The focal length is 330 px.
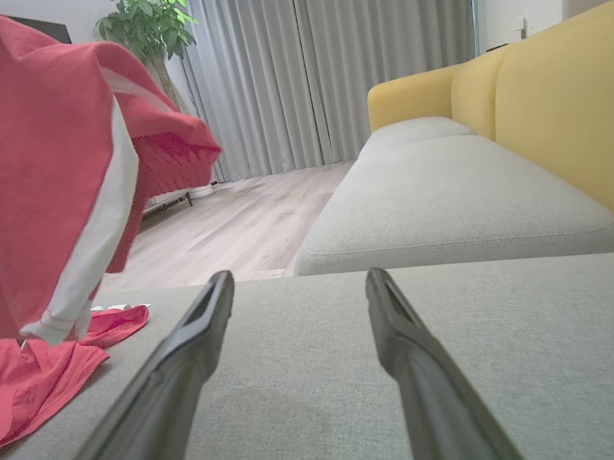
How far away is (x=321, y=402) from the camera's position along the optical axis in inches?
9.12

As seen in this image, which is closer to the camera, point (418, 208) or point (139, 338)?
point (139, 338)

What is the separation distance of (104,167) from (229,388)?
192 mm

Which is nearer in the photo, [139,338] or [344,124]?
[139,338]

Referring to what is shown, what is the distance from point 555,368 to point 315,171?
129.59 inches

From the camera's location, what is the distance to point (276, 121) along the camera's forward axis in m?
3.720

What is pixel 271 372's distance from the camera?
27.0cm

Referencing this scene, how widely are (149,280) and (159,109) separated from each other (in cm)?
159.6

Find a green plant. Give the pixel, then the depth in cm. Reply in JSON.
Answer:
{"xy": [151, 15], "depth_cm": 285.3}

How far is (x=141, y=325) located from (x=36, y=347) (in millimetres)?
113

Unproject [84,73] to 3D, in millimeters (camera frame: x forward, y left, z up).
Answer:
(169, 114, 80)

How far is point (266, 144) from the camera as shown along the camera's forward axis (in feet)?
12.587

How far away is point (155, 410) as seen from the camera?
60 millimetres

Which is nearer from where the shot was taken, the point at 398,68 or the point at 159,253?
the point at 159,253

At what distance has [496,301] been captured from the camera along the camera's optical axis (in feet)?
1.007

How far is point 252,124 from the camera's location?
3802 mm

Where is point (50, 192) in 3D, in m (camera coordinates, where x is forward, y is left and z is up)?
(0.169, 0.134, 0.020)

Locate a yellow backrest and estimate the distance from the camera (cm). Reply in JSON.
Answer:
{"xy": [605, 120], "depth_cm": 60.4}

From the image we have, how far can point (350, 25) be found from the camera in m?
3.245
